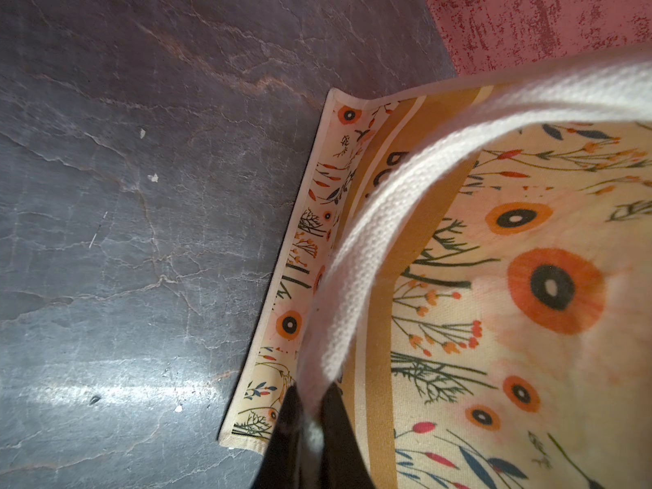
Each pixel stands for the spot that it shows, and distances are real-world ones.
the spot at (165, 427) / the spot at (497, 384) distance	10 inches
the spot at (35, 275) / the spot at (181, 418) distance	6 inches
the spot at (372, 26) / the spot at (254, 198) distance	10 inches
